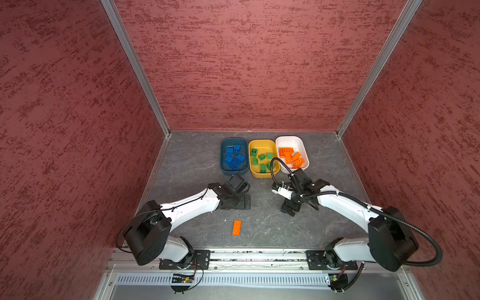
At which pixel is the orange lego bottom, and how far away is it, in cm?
(237, 225), 84.4 cm
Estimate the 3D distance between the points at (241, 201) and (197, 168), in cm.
39.6
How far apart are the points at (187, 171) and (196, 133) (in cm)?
30.4
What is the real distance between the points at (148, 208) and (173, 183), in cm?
55.7
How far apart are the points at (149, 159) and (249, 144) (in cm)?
60.0
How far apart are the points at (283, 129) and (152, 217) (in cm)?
99.1
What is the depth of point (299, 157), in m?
1.081
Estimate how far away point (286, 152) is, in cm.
107.5
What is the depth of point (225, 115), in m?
1.163
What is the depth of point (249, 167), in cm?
98.3
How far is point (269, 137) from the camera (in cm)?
123.0
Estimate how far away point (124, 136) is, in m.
0.842
